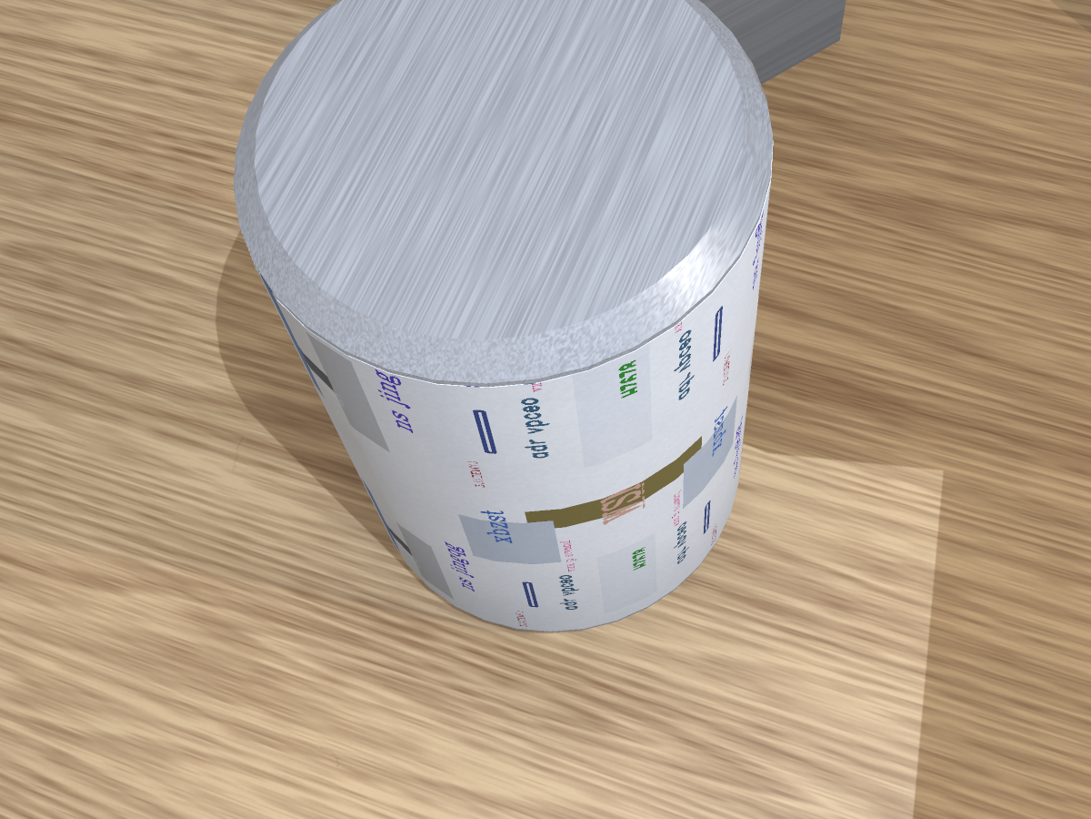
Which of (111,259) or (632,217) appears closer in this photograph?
(632,217)

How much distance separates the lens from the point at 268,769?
25.9 centimetres

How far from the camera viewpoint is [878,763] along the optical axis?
250 mm

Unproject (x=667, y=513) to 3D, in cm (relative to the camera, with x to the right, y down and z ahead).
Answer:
(2.0, 1.7, 22.7)

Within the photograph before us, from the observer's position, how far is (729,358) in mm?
200

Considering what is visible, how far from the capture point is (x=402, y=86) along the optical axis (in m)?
0.189

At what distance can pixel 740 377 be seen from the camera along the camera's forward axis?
8.48 inches

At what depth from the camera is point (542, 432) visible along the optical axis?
18.4 cm

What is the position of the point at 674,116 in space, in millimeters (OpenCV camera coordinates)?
(17, -39, 183)

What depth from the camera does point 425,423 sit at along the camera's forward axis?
0.185 metres

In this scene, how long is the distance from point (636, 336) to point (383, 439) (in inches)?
1.80

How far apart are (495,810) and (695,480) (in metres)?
0.076

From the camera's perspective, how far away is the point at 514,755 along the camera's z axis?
256 mm

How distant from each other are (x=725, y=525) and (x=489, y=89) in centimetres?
11.7

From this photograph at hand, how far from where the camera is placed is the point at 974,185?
11.99 inches

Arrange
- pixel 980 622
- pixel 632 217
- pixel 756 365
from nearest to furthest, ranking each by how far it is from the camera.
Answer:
1. pixel 632 217
2. pixel 980 622
3. pixel 756 365

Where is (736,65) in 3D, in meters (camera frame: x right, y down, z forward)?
(0.026, -0.047, 0.187)

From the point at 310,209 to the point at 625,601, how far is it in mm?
106

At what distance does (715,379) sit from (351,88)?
0.216 feet

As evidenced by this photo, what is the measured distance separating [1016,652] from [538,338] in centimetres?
13.6

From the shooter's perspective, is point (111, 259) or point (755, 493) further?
point (111, 259)

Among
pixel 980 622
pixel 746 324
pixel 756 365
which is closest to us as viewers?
pixel 746 324
